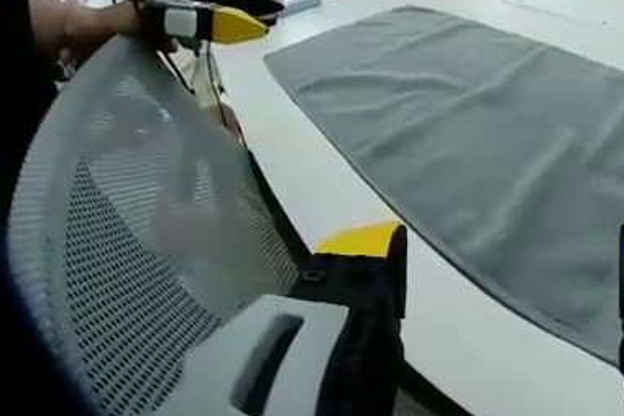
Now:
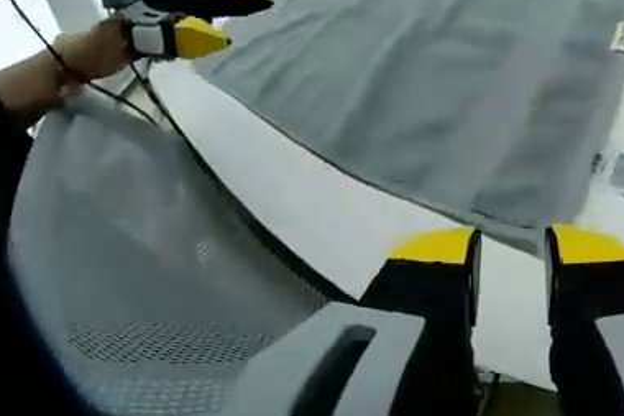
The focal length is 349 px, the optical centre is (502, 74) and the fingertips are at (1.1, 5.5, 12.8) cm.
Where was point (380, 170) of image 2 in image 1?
[537, 303]
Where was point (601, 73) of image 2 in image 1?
out of view
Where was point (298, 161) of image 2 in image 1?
[430, 264]
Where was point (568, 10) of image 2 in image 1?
out of view
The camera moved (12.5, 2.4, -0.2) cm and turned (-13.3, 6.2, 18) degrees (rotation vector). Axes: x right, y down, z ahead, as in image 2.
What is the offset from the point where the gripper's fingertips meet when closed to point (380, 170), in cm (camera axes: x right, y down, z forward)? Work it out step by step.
Same point in image 1: (537, 303)
Lens distortion: too large to triangulate
Estimated depth: about 22.7 cm
Right of the camera: about -8.6 cm
Down from the camera: about 6.7 cm
From the fingertips = (right, down, depth) - fingertips = (-8.6, 6.7, 22.7) - (1.1, 5.5, 12.8) = (-9.7, 1.2, 9.9) cm
Between the fingers? no
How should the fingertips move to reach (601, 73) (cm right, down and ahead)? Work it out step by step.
Same point in image 1: out of view, so can't triangulate
Estimated depth: about 25.1 cm
Right of the camera: about 7.4 cm
Down from the camera: about -0.1 cm
From the fingertips = (right, down, depth) - fingertips = (7.4, -0.1, 25.1) - (1.1, 5.5, 12.8) = (6.3, -5.6, 12.3) cm
Between the fingers? no
